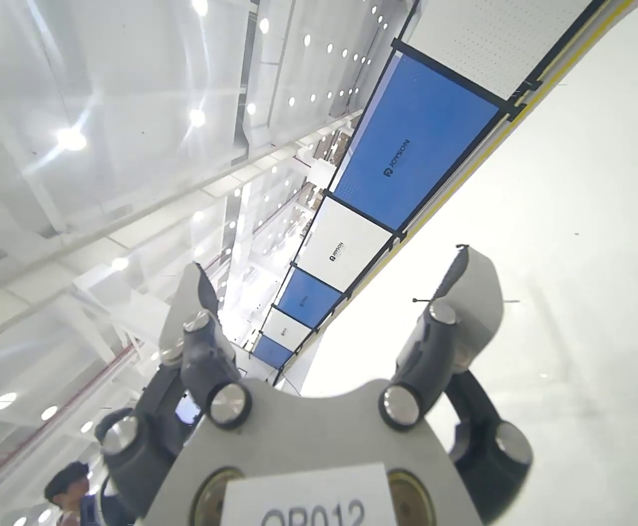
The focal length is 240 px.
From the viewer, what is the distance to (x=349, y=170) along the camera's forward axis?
94.01 inches

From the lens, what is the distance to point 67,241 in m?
3.524

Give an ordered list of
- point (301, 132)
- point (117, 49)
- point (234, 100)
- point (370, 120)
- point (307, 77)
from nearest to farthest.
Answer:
point (370, 120)
point (117, 49)
point (234, 100)
point (307, 77)
point (301, 132)

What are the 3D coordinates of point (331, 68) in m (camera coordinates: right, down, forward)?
(0.223, -4.796, 5.917)

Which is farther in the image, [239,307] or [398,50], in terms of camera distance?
[239,307]

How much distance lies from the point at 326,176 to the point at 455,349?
6680 millimetres

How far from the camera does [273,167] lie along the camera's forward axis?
18.445ft

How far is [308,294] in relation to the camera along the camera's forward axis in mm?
3627

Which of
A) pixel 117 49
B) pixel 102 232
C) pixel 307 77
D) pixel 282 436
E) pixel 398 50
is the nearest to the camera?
pixel 282 436

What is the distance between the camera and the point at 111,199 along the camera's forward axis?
374.1 centimetres

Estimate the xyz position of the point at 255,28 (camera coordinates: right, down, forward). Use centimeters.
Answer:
(-124.6, -408.1, 409.7)

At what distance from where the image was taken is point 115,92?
3.099 m

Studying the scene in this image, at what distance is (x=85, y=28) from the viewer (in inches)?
102.72

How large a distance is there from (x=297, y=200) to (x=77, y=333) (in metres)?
5.375

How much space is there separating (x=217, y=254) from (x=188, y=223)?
120.3 cm

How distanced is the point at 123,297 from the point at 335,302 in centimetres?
391.4

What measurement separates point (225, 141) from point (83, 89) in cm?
224.0

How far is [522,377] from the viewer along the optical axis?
165 millimetres

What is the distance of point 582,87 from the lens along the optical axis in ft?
0.882

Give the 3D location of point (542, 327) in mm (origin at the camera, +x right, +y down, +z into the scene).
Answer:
(169, 59, 172)

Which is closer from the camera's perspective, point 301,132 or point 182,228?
point 182,228

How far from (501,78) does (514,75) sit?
0.241 ft

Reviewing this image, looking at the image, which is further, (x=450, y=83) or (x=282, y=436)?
(x=450, y=83)
